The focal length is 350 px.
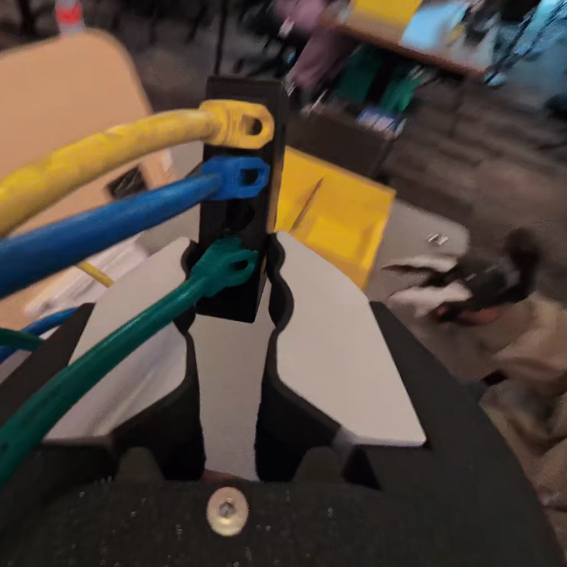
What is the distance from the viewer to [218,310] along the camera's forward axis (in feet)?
0.42

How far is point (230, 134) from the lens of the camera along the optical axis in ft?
0.30

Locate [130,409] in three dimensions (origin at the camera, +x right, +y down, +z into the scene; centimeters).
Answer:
(-2.9, 2.4, 6.4)

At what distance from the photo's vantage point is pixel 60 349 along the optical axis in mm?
73

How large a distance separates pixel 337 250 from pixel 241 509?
2.202ft

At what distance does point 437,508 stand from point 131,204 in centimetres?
6.9

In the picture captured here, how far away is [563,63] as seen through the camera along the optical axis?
13.487 ft

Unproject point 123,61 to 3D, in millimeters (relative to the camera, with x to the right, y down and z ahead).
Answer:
(-205, -284, 408)

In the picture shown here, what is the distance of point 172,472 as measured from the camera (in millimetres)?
406

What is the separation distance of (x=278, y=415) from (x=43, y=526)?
0.04 metres

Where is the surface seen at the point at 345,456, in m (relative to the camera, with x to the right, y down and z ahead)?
(0.010, 0.031, 0.066)

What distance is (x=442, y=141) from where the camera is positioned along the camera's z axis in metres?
2.57

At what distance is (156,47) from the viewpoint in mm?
2484

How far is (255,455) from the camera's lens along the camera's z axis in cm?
45.1

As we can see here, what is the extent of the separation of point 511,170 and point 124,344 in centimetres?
296.0

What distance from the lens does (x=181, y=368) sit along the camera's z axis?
7.3 centimetres

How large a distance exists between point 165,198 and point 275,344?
1.59 inches
